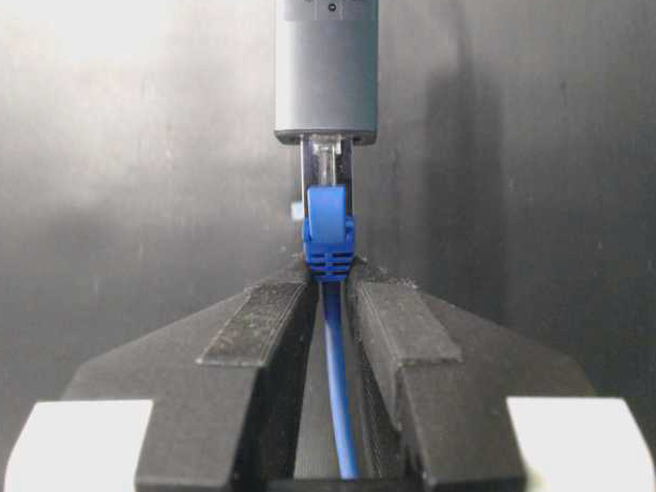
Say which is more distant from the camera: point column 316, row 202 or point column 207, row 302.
point column 207, row 302
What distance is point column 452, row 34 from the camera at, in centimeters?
25.3
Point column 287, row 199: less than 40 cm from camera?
yes
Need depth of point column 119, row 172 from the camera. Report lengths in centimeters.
25.4
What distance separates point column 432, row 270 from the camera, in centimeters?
24.0
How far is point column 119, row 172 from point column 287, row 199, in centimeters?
6.3
